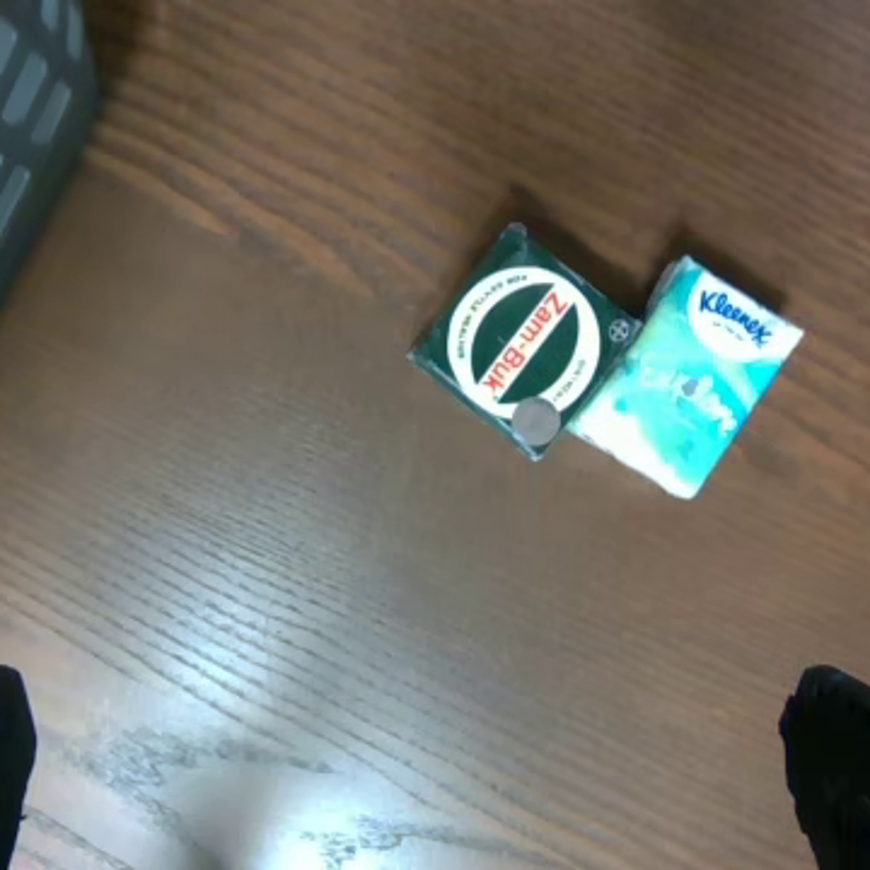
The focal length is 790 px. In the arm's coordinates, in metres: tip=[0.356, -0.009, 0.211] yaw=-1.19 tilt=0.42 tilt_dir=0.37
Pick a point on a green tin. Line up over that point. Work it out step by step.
Green tin: at (525, 341)
Going straight down, the gripper lands at: (391, 502)
Offset right in the picture ≈ 0.047 m
Offset up in the picture ≈ 0.062 m
Picture right, in the arm's axes = (cos(yaw), sin(yaw)) = (cos(-1.19), sin(-1.19)) = (0.372, -0.928)
Picture up, in the arm's axes = (-sin(yaw), cos(yaw)) = (0.928, 0.372)
Move = offset right * picture right + offset up * picture up = 0.047 * (0.372, -0.928) + 0.062 * (0.928, 0.372) = (0.075, -0.021) m
Goal = tip + move = (0.356, -0.009) + (0.075, -0.021) = (0.431, -0.030) m
Distance to move = sqrt(0.075^2 + (-0.021)^2) = 0.078 m
Lined up before the move (within 0.02 m)? 0.078 >= 0.02, so no
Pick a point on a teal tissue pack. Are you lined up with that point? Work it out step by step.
Teal tissue pack: at (665, 414)
Going straight down, the gripper lands at: (391, 502)
Offset right in the picture ≈ 0.097 m
Offset up in the picture ≈ 0.037 m
Picture right, in the arm's axes = (cos(yaw), sin(yaw)) = (cos(-1.19), sin(-1.19)) = (0.372, -0.928)
Picture up, in the arm's axes = (-sin(yaw), cos(yaw)) = (0.928, 0.372)
Move = offset right * picture right + offset up * picture up = 0.097 * (0.372, -0.928) + 0.037 * (0.928, 0.372) = (0.070, -0.076) m
Goal = tip + move = (0.356, -0.009) + (0.070, -0.076) = (0.426, -0.085) m
Distance to move = sqrt(0.070^2 + (-0.076)^2) = 0.103 m
Lined up (within 0.02 m)? 0.103 >= 0.02, so no
